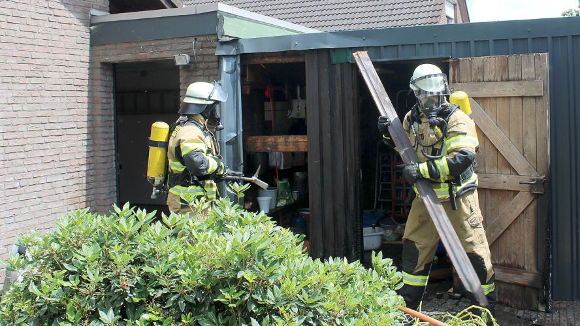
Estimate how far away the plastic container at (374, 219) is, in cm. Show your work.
Edge pixels: (361, 215), (385, 215)
Real size: about 36.6 cm
Apparent size = 385 - 361 = 24 px
Focal length: about 570 px
Depth = focal length * real size / apparent size = 570 * 36.6 / 24 = 869.2 cm
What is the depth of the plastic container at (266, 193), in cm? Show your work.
Edge pixels: (271, 186), (271, 209)
Real size: about 31.7 cm
Apparent size = 209 - 186 = 23 px
Depth = focal length * real size / apparent size = 570 * 31.7 / 23 = 785.6 cm
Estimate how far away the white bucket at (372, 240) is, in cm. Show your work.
Edge pixels: (373, 226), (373, 250)
Real size: about 32.4 cm
Apparent size = 250 - 226 = 24 px
Depth = focal length * real size / apparent size = 570 * 32.4 / 24 = 769.5 cm
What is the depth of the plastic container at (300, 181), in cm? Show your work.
Edge pixels: (300, 171), (300, 193)
Real size: about 35.3 cm
Apparent size = 193 - 171 = 22 px
Depth = focal length * real size / apparent size = 570 * 35.3 / 22 = 914.6 cm
